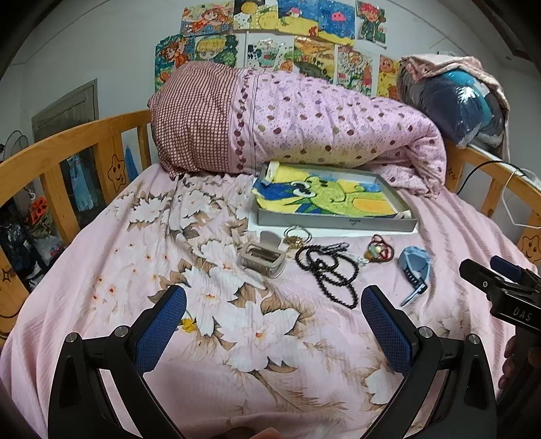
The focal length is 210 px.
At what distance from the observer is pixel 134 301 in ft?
0.699

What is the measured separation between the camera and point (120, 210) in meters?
0.327

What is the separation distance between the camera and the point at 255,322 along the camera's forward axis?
217 mm

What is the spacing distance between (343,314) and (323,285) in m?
0.050

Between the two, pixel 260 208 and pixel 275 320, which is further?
pixel 260 208

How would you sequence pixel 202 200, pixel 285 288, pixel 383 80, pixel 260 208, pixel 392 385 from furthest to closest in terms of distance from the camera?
1. pixel 383 80
2. pixel 202 200
3. pixel 260 208
4. pixel 285 288
5. pixel 392 385

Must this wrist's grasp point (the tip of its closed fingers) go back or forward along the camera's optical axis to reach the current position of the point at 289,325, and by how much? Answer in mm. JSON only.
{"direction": "forward", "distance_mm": 82}

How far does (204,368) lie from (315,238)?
268 mm

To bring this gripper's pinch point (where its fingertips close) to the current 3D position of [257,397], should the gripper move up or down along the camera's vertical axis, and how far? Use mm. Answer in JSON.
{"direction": "down", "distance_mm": 120}

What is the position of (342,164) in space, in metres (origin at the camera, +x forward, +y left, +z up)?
(0.552, -0.202, 0.180)

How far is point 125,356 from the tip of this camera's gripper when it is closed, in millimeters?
97

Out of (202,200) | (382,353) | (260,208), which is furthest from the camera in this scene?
(202,200)

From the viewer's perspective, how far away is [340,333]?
203 mm

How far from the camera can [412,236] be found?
0.373m

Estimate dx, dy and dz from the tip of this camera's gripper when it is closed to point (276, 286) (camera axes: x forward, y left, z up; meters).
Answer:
(0.131, -0.007, -0.042)

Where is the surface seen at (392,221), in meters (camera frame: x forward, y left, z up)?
(0.364, -0.241, 0.013)

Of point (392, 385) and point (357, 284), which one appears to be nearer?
point (392, 385)

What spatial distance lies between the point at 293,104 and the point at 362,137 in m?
0.203

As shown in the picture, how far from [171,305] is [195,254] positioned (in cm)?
19.4

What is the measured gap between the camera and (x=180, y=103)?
0.466 meters

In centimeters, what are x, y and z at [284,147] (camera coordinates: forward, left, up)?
(49.6, -3.2, 20.2)

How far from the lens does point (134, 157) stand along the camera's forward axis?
106.1 cm

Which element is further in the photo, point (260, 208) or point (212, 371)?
point (260, 208)

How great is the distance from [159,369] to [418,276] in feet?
1.262

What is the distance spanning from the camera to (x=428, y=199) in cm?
50.3

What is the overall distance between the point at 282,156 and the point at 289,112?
121 mm

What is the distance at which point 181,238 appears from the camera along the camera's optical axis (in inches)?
11.82
